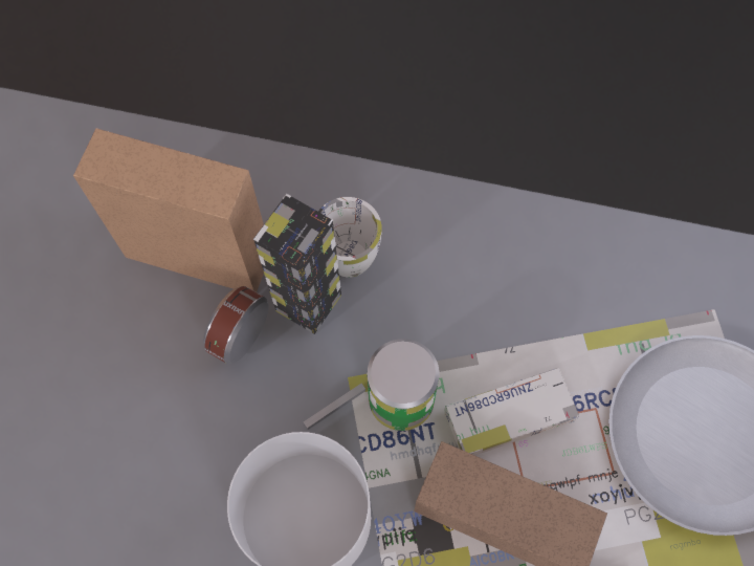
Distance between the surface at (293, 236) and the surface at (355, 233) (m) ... 0.218
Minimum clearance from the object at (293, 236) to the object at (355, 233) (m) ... 0.006
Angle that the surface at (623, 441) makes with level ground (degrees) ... 22
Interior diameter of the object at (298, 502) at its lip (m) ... 0.136
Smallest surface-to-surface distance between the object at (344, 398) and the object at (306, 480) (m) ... 0.027
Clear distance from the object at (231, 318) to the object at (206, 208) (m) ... 0.009
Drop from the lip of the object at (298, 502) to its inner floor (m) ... 0.104
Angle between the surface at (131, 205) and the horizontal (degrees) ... 90
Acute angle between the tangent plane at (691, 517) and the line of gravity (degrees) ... 68
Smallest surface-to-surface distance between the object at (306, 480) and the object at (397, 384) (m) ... 0.060
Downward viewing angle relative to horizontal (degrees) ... 69
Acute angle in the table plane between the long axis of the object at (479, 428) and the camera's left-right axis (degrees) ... 19
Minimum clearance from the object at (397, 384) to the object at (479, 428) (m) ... 0.013
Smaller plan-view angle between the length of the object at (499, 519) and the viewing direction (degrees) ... 65
